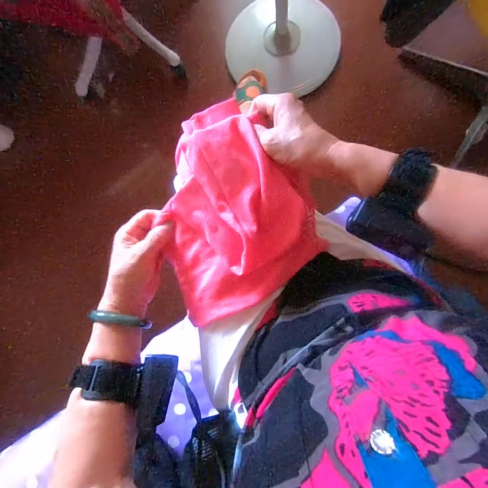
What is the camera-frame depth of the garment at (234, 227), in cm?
34.0
